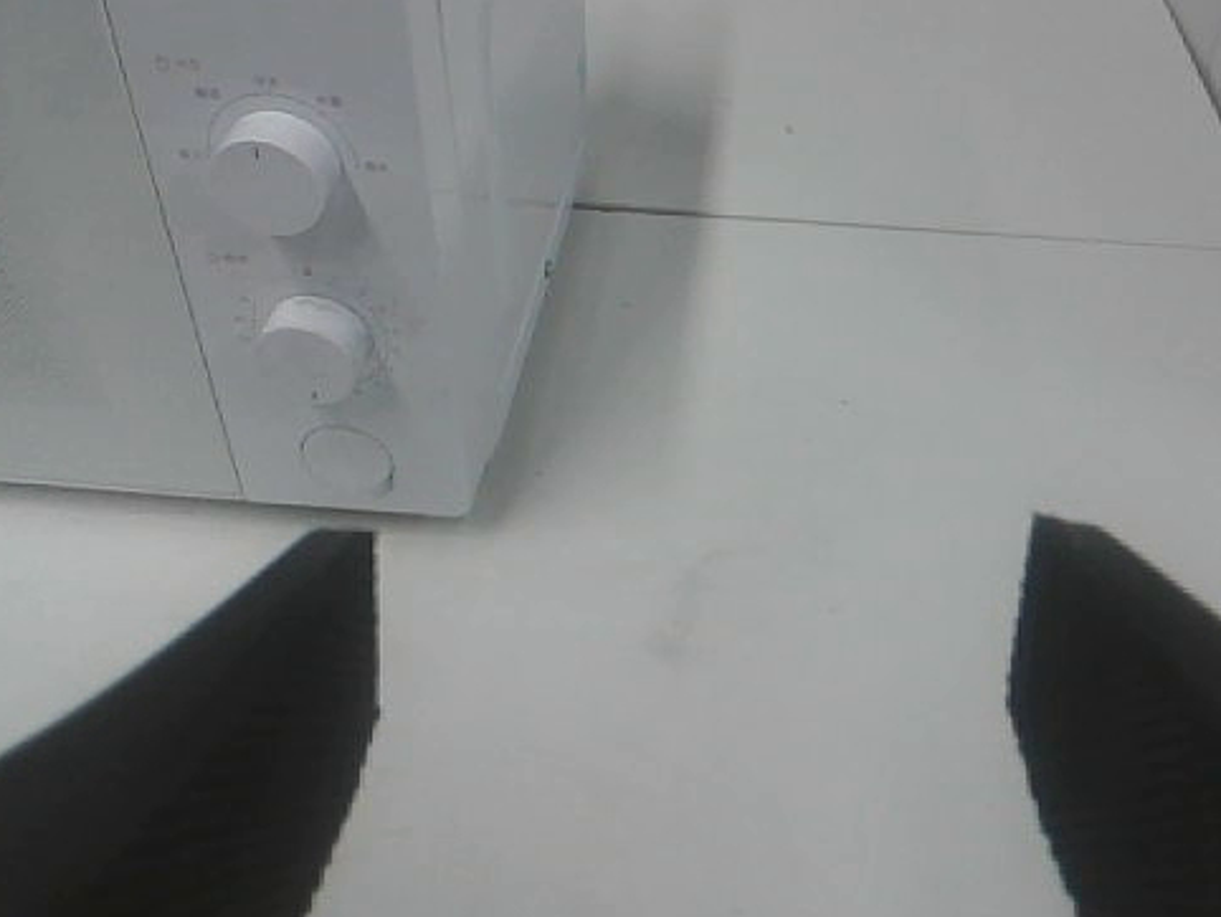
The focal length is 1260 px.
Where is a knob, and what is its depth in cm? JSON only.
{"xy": [277, 165], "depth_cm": 39.8}
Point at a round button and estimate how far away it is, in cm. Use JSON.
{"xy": [350, 462], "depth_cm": 50.1}
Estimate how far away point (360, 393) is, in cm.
47.8
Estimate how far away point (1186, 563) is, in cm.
52.9
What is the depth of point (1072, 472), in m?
0.57
